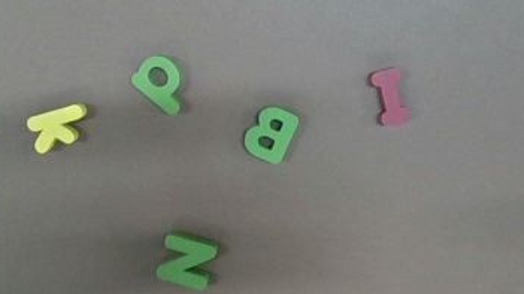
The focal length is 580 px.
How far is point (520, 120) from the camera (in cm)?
33.6
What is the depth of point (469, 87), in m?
0.33
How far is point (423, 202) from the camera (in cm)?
34.6
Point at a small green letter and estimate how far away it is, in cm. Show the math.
Location: (160, 94)
Edge pixels: (150, 99), (177, 67)
Apparent size = √((177 - 150)² + (99 - 67)²) = 42 px
True size ≈ 2.4 cm
Distance = focal length · true size / apparent size = 580 · 2.4 / 42 = 33.1 cm
